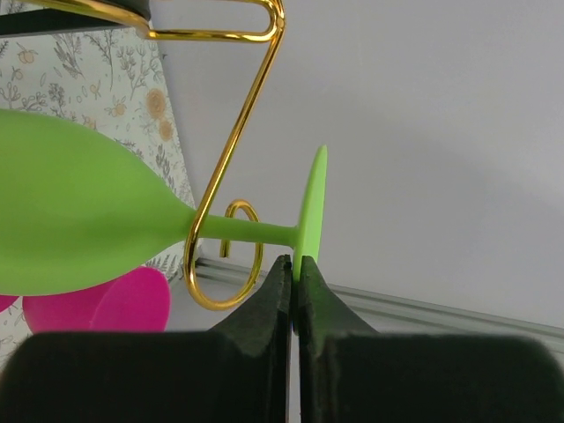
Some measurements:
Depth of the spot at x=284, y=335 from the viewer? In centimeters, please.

7.3cm

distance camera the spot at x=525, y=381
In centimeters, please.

3.0cm

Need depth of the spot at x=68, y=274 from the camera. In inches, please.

5.7in

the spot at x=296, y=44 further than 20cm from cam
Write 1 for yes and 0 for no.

1

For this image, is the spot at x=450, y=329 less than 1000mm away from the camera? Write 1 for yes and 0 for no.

1

